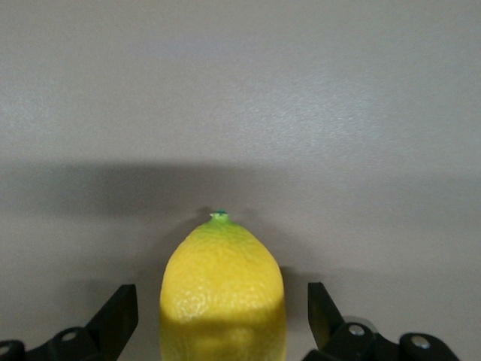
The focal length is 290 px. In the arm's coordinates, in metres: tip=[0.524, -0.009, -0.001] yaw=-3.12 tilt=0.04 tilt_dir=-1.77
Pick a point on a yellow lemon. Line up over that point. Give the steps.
Yellow lemon: pixel (222, 289)
Where the gripper would land: (223, 287)
Gap right in the picture: about 0.002 m
Gap up in the picture: about 0.020 m
Picture right, in the arm's axes = (cos(yaw), sin(yaw)) = (cos(-3.12), sin(-3.12)) = (-1.000, -0.022)
Picture up, in the arm's axes = (-sin(yaw), cos(yaw)) = (0.022, -1.000)
Move = gap right * picture right + gap up * picture up = 0.002 * (-1.000, -0.022) + 0.020 * (0.022, -1.000) = (-0.002, -0.020) m
Goal = tip + move = (0.524, -0.009) + (-0.002, -0.020) = (0.522, -0.029) m
Length of the move = sqrt((-0.002)^2 + (-0.020)^2) = 0.02010 m
Already lined up (within 0.02 m)? 0.02010 >= 0.02, so no
